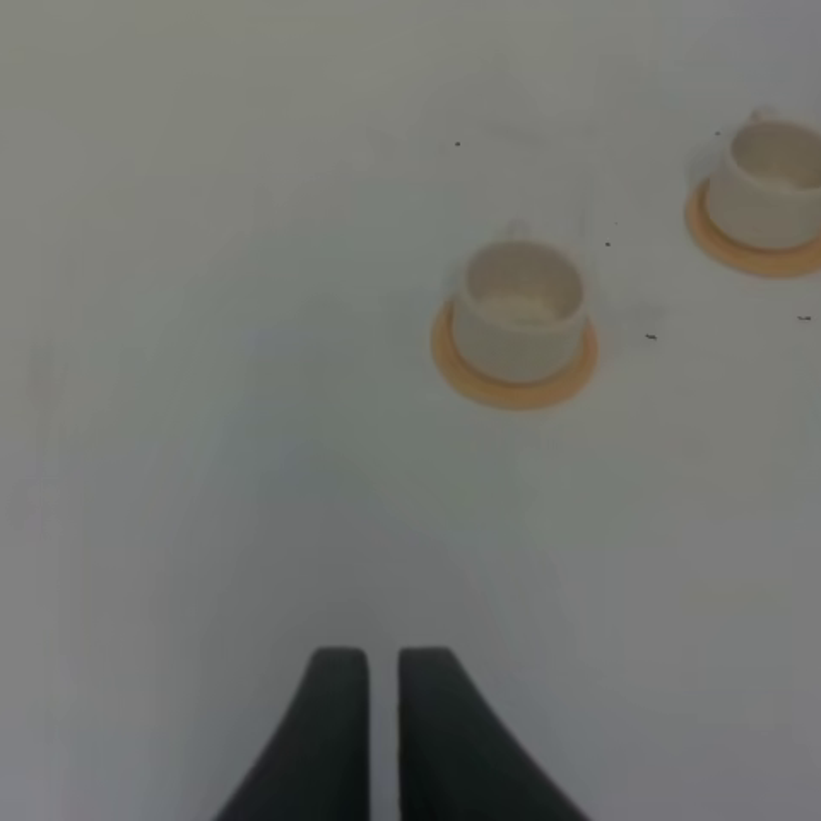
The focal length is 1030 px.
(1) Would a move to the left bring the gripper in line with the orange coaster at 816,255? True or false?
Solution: False.
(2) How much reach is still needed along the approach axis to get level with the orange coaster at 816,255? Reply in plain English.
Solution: Measured along the approach axis, the fingertips are short of the orange coaster at 816,255 by 31.9 cm.
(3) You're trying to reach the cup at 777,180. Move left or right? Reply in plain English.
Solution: To line up with the cup at 777,180, the gripper must shift right.
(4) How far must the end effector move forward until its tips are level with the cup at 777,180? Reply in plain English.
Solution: Looking down the gripper's axis, the fingertips are behind the cup at 777,180 by 33.6 cm.
